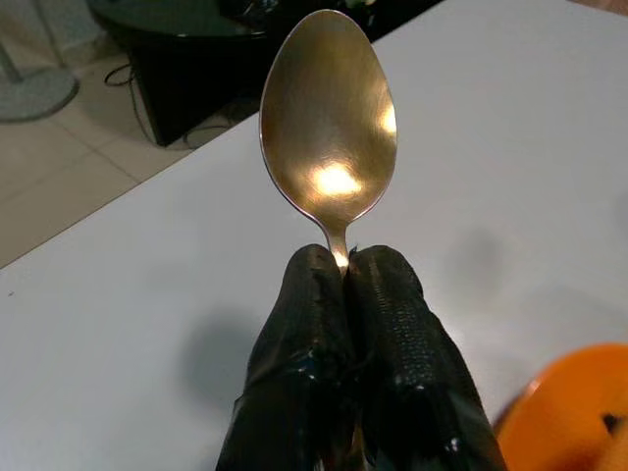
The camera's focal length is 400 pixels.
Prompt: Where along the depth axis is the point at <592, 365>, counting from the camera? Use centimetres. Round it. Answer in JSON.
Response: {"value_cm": 17}

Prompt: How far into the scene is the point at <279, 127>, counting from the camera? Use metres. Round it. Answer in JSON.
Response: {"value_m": 0.11}

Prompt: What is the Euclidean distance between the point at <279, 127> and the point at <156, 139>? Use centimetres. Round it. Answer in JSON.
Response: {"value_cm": 126}

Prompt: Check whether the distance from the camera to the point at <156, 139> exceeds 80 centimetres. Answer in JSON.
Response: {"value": true}

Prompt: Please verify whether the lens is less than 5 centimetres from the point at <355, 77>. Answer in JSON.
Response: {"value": false}

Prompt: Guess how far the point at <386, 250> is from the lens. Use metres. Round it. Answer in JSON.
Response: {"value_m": 0.10}

